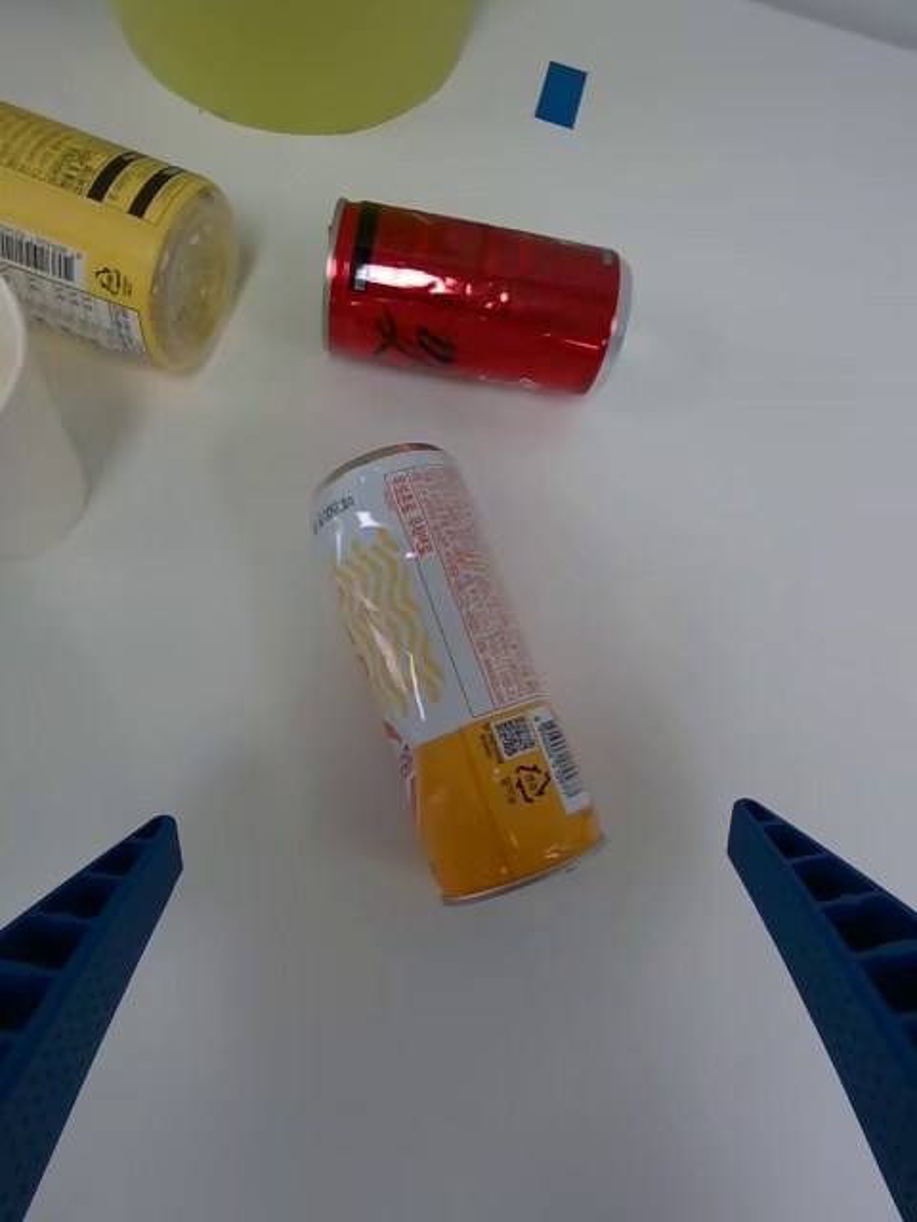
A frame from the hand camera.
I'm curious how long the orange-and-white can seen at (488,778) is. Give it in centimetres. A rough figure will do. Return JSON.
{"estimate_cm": 13}
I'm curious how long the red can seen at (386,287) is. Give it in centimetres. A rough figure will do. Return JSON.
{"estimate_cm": 10}
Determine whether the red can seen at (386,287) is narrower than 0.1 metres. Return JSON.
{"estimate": true}
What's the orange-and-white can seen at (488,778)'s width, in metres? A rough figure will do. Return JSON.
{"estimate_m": 0.05}
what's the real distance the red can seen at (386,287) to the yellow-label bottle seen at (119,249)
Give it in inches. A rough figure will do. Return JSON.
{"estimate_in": 3}
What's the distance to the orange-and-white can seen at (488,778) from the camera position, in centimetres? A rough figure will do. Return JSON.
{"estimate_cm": 20}
